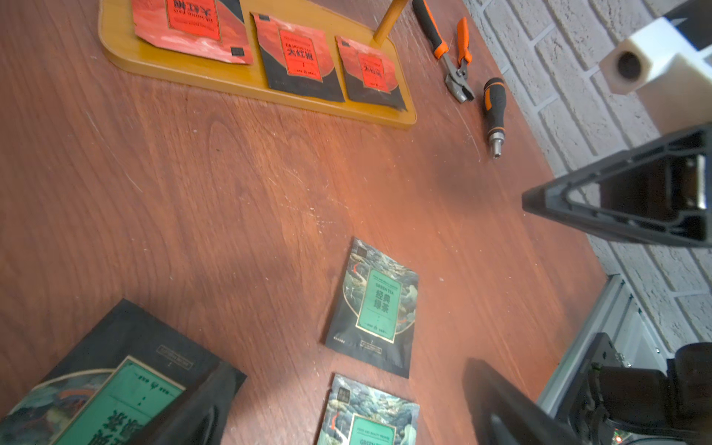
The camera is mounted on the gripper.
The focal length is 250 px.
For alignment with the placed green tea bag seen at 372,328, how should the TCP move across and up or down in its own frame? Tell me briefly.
Move the gripper 18 mm right and 73 mm down.
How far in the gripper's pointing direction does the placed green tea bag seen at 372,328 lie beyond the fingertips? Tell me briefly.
87 mm more.
